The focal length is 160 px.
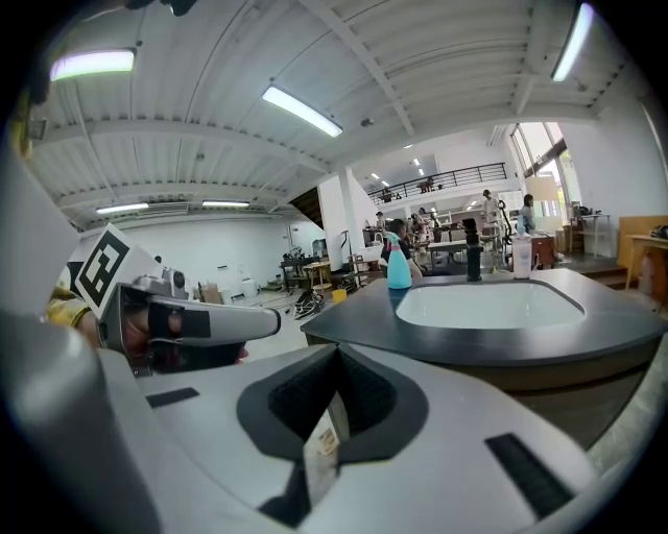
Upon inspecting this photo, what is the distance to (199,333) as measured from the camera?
89 millimetres

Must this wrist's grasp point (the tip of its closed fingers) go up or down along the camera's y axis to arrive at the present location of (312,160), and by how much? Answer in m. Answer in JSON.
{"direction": "up", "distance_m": 2.245}

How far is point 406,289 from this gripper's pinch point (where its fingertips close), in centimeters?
48.5

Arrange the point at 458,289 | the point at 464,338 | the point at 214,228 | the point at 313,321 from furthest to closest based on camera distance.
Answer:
1. the point at 214,228
2. the point at 458,289
3. the point at 313,321
4. the point at 464,338

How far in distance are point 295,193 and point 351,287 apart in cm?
292.2

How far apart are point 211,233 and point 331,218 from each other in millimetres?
3675

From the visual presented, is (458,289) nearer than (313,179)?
Yes

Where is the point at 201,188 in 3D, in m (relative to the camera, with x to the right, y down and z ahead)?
(-2.942, -1.717, 2.602)

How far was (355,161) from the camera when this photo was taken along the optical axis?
9.298 feet

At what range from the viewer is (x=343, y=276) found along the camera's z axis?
3366 mm

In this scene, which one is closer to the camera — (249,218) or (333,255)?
(333,255)

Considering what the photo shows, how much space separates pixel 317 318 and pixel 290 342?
1.614 metres

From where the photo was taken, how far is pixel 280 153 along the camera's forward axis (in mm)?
2288

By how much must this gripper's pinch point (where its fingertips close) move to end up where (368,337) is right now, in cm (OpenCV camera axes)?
(6.6, 7.7, 16.6)

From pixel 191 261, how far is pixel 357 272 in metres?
4.612

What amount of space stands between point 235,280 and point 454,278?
5522mm

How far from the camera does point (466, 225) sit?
0.428 m

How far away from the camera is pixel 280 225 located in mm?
5615

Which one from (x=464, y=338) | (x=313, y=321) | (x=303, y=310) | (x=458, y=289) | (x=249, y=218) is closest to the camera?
(x=464, y=338)

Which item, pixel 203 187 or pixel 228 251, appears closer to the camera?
pixel 203 187

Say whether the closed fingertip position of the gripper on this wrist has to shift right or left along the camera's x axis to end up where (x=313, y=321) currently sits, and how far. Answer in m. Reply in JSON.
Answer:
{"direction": "left", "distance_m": 0.051}

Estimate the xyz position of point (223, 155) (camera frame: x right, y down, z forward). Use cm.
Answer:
(-196.7, -193.4, 205.6)

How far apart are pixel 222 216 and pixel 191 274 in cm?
195.9

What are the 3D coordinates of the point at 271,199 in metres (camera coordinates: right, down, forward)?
(-2.037, -2.107, 4.522)

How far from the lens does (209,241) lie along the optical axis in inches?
156.28

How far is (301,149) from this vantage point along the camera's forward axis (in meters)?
2.519

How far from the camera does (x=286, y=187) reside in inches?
158.63
